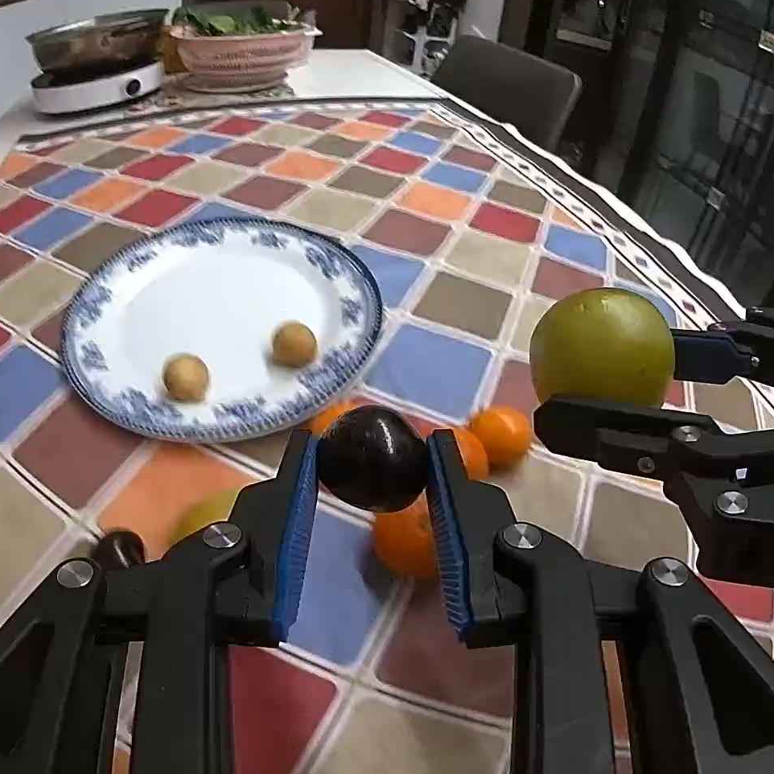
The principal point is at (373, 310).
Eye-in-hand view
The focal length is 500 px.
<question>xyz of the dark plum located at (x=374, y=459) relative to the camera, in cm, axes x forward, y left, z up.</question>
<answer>(11.3, -0.1, -3.3)</answer>
